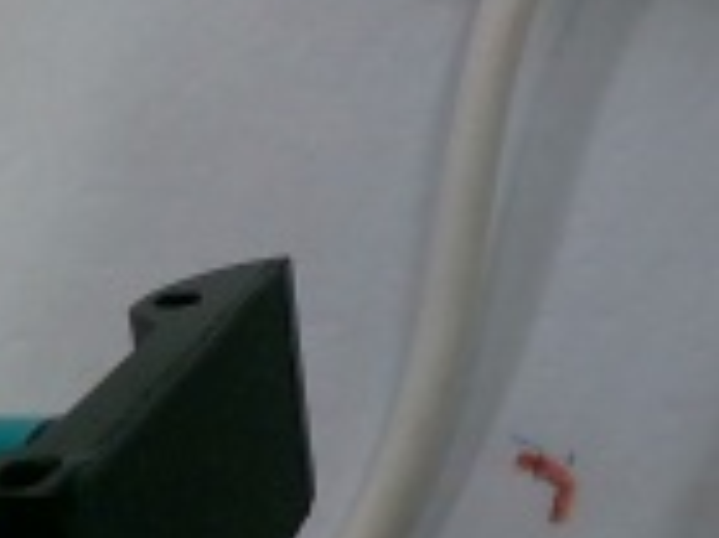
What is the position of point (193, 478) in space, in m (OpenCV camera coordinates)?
(-0.011, 0.015, 0.087)

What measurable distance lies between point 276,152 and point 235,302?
74 millimetres

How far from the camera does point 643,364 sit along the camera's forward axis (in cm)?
15.5

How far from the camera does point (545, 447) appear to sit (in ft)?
0.514

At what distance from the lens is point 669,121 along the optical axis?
15.7cm

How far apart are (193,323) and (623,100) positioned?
0.087 metres

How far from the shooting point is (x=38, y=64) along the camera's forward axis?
17.7cm

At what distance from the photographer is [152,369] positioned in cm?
8.8

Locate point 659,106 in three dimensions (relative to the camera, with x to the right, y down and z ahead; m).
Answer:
(0.043, -0.024, 0.158)

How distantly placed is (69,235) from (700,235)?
9.0cm

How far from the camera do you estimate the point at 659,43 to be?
15.8 centimetres

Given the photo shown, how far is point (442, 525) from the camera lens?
159 millimetres

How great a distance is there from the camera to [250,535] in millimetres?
97

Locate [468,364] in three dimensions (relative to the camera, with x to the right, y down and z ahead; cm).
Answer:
(1.6, 1.3, 15.7)

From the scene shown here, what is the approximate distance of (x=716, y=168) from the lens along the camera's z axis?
6.11 inches
